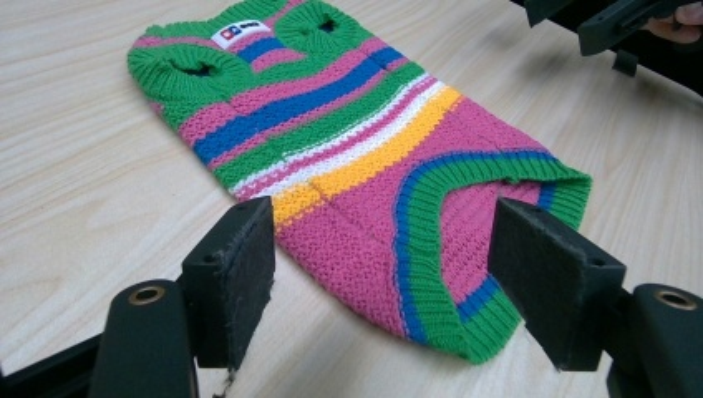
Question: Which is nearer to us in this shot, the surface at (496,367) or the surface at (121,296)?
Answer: The surface at (121,296)

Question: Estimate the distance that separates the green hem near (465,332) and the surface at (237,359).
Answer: 105 millimeters

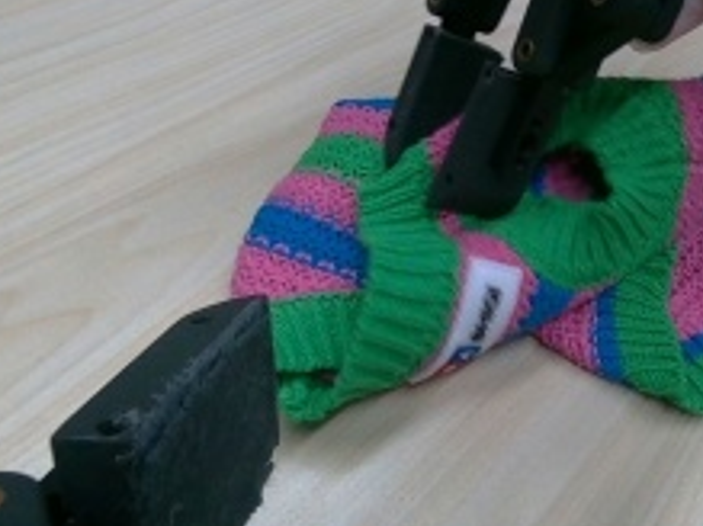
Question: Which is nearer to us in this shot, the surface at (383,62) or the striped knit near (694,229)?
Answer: The striped knit near (694,229)

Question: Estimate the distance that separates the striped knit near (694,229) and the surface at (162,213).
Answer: 168 millimeters

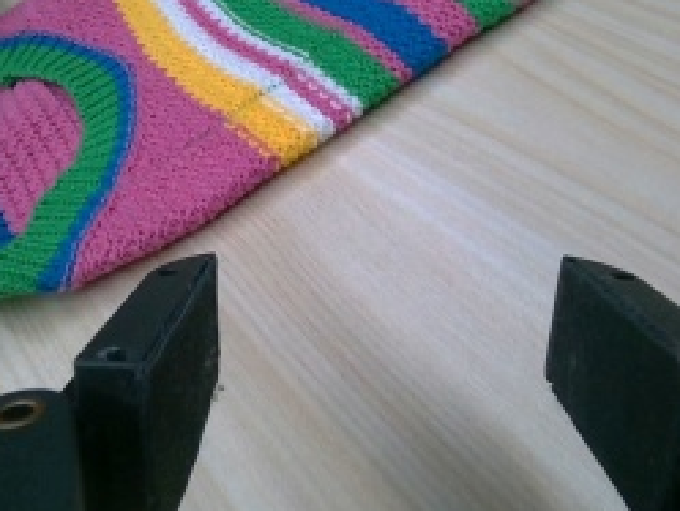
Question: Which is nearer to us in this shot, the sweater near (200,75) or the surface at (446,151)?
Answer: The surface at (446,151)

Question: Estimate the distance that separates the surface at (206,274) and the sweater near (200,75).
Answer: 134 millimeters

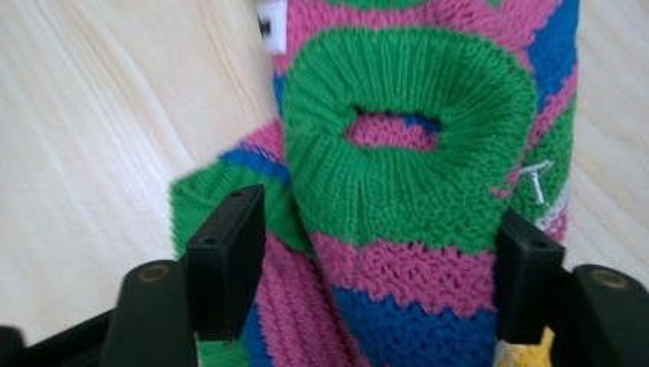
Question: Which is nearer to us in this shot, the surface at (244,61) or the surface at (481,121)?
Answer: The surface at (481,121)

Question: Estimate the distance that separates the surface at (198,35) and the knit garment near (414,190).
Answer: 109 millimeters

